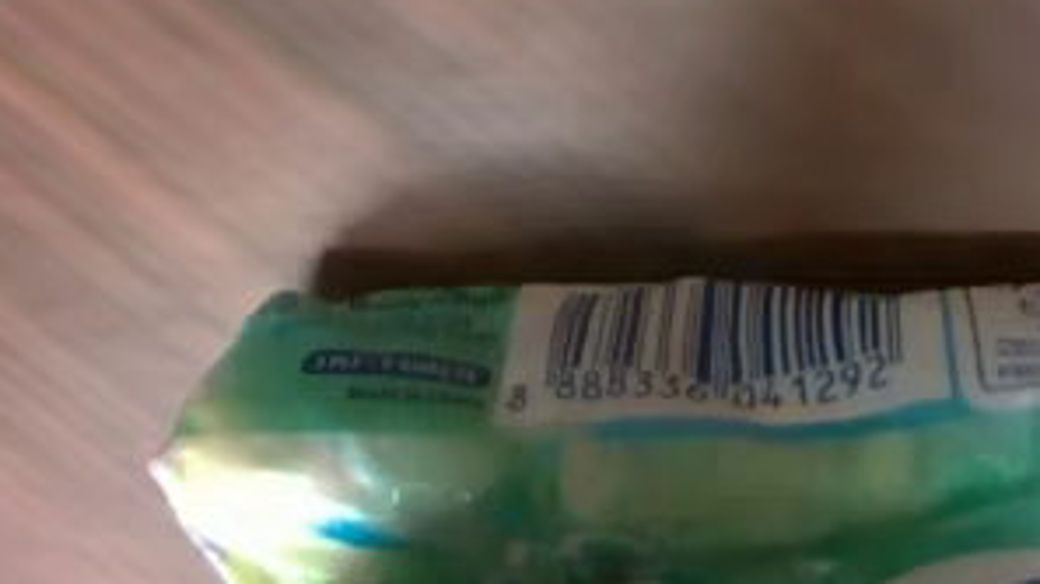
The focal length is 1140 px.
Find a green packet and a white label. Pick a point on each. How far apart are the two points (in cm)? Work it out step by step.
Green packet: pixel (891, 484), depth ≈ 7.8 cm
White label: pixel (698, 347), depth ≈ 8.6 cm
Difference in the image plane ≈ 1.5 cm
Depth difference = 8.6 − 7.8 = 0.8 cm
Distance = √(difference in the image plane² + depth difference²) = √(1.5² + 0.8²) = 1.7 cm
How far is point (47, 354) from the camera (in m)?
0.120
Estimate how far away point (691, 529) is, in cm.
8.0
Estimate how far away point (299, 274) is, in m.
0.108
